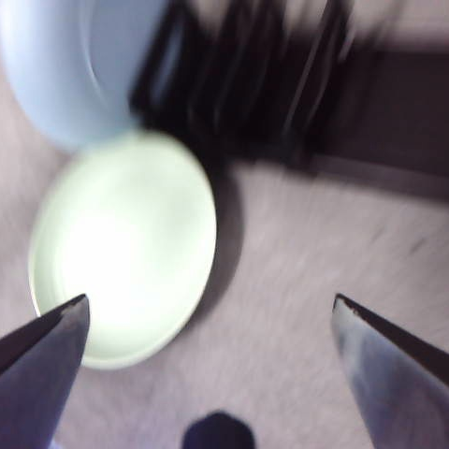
The along-axis distance from the fingertips to the green plate at [125, 245] works out to 239 mm.
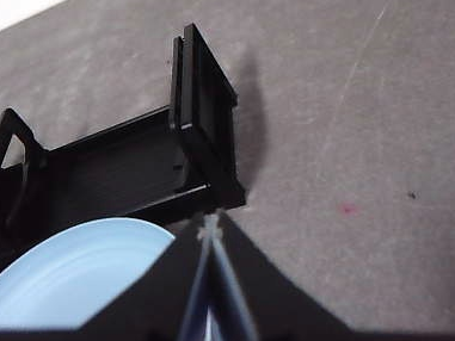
The along-axis distance from the fingertips to the blue plate at [65, 285] works out to 198 mm.
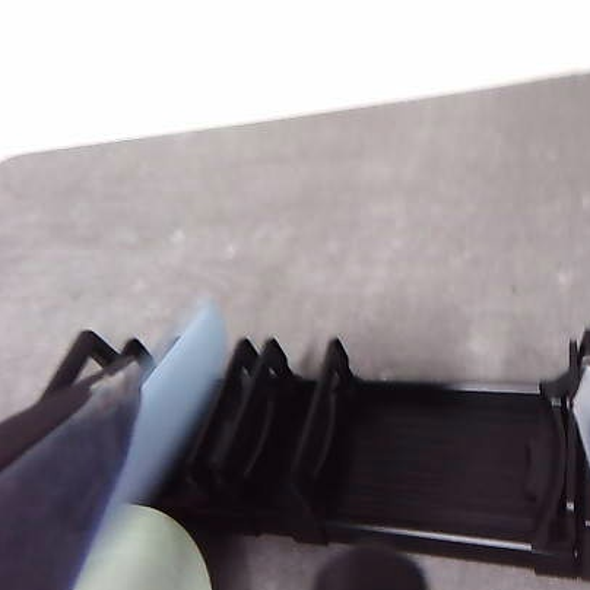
The along-axis distance from the fingertips to the rack at [437, 460] works out to 246 mm.
